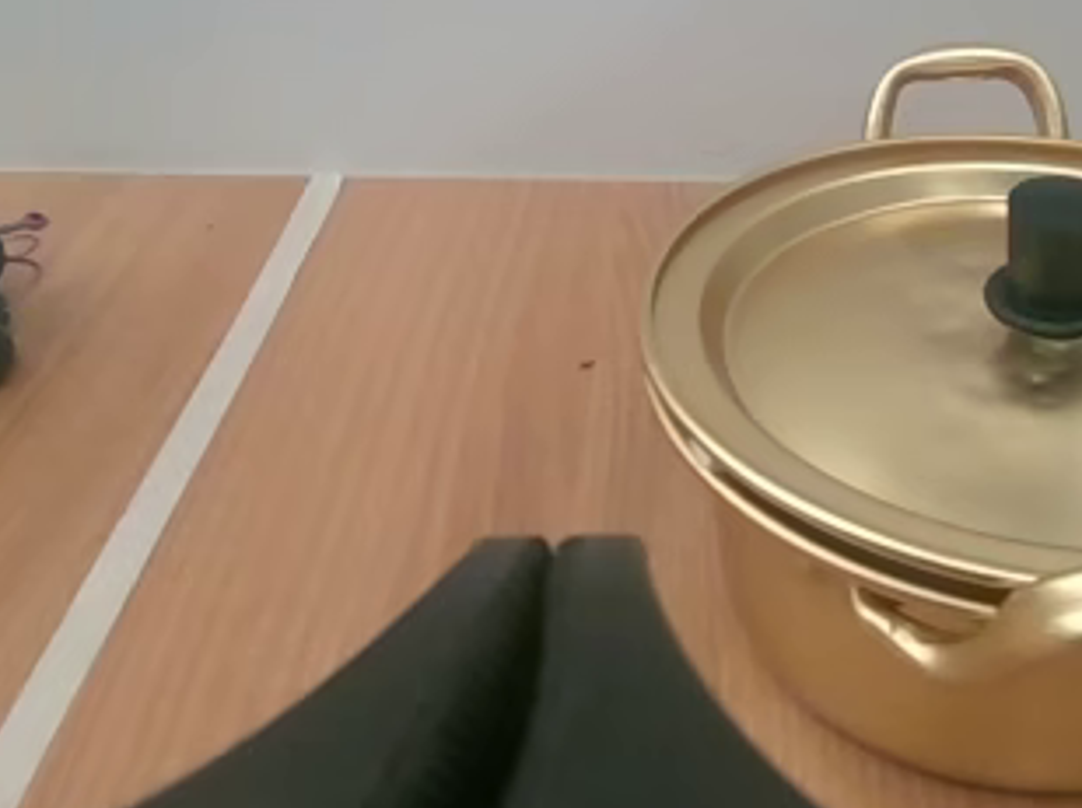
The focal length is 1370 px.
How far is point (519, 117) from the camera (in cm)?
48.6
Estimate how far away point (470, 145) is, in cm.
49.4
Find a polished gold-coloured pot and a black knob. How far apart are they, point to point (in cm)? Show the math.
Polished gold-coloured pot: pixel (1073, 676), depth ≈ 23.5 cm
Black knob: pixel (1052, 253), depth ≈ 26.9 cm
Difference across the image ≈ 7.5 cm
Depth difference = 26.9 - 23.5 = 3.4 cm
Distance = √(difference across the image² + depth difference²) = √(7.5² + 3.4²) = 8.2 cm
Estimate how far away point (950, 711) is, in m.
0.25
